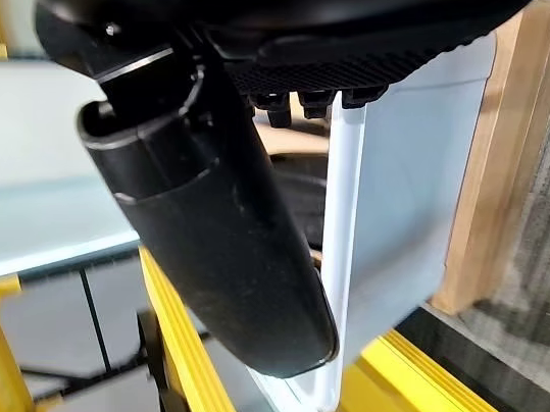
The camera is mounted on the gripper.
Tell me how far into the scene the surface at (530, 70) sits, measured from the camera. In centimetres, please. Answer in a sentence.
The z-distance from the camera to the surface at (530, 70) is 45.2 centimeters.
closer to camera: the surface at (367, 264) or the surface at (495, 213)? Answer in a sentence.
Of the surface at (495, 213) and the surface at (367, 264), the one nearer the lens is the surface at (367, 264).
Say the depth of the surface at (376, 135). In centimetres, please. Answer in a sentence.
From the look of it, the surface at (376, 135) is 30.7 centimeters from the camera.
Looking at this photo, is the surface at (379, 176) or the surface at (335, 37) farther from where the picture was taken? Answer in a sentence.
When the surface at (379, 176) and the surface at (335, 37) are compared by camera distance, the farther is the surface at (379, 176).
